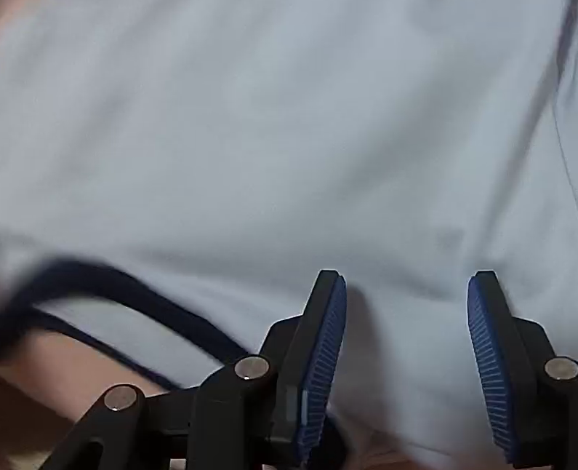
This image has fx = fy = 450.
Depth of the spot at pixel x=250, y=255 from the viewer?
15.8 centimeters
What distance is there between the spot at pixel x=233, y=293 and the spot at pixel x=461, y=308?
7.8 centimeters
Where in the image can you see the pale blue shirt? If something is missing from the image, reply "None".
x=275, y=75
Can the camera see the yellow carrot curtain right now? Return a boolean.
false
